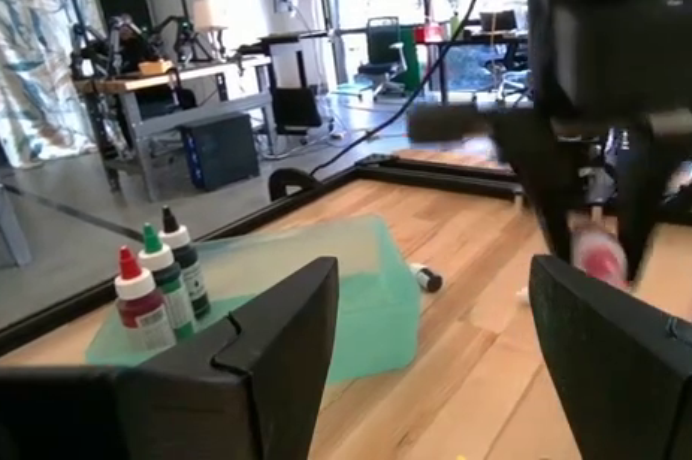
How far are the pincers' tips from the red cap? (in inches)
I'd put it at 13.8 inches.

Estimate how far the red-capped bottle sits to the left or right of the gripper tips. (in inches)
About 8.3 inches to the left.

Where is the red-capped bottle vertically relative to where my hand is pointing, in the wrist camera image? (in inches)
6.4 inches down relative to the gripper axis.

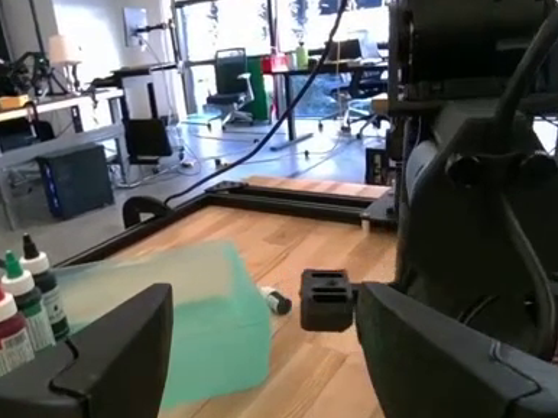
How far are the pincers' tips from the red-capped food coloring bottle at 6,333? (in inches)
I'd put it at 13.8 inches.

